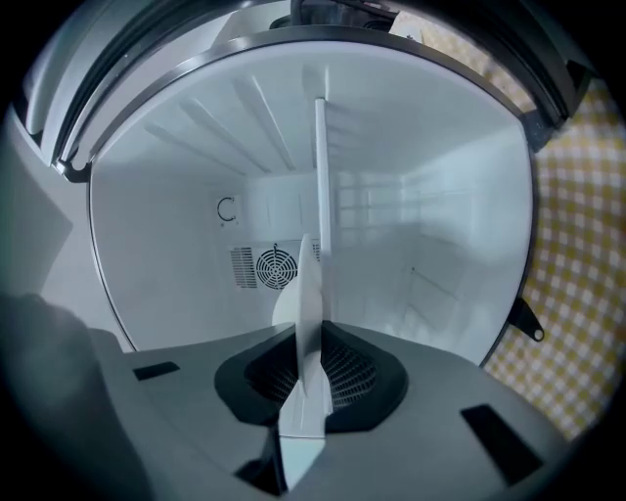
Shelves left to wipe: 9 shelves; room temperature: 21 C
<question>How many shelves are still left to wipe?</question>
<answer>9 shelves</answer>
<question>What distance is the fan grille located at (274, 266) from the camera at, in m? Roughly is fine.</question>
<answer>0.27 m</answer>
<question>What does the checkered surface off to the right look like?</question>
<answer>A yellow and white checked cloth.</answer>
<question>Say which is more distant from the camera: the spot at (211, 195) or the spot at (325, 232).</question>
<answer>the spot at (211, 195)</answer>
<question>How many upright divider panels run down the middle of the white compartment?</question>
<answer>There is one divider panel.</answer>
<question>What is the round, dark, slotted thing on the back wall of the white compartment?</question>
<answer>It looks like a round vent or fan cover.</answer>
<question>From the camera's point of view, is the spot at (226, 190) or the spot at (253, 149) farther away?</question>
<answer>the spot at (226, 190)</answer>
